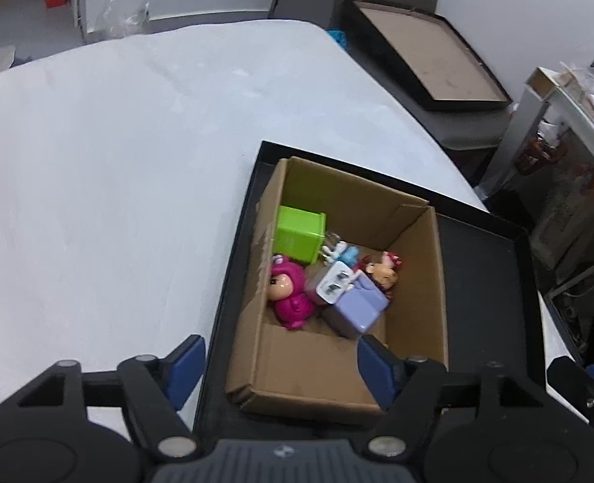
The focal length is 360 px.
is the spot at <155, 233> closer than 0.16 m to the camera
No
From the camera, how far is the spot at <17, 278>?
276 mm
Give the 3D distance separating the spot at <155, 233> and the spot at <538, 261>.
846 mm
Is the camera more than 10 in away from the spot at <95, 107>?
Yes
